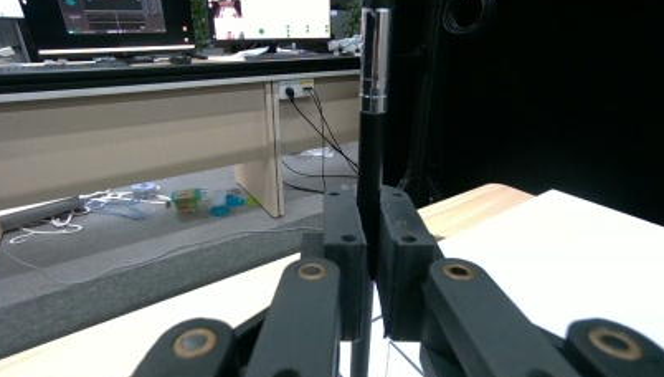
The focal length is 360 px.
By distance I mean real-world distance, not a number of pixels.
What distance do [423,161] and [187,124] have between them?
933 mm

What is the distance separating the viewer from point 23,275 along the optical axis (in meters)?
1.39

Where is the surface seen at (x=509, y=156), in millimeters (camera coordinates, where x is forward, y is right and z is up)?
(1183, 589, 107)

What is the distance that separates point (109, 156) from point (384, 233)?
1443mm

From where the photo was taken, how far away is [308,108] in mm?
1616

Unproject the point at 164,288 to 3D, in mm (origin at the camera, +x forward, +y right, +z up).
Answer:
(1334, -625, -373)

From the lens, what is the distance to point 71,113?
3.812 ft

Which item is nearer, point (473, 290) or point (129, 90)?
point (473, 290)

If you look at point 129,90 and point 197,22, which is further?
point 197,22

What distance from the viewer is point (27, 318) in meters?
1.19

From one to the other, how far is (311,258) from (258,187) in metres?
1.83

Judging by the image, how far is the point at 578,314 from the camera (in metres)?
0.32

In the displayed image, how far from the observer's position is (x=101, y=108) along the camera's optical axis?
1201 mm

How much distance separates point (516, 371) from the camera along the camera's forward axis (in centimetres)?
4.8

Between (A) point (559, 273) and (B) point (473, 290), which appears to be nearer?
(B) point (473, 290)

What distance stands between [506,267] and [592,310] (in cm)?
8.2

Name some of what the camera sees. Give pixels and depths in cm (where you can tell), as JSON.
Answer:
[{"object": "polished silver band", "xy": [375, 58]}, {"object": "slim black pen-like stick", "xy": [369, 157], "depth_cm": 9.5}]

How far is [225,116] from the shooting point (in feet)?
4.76
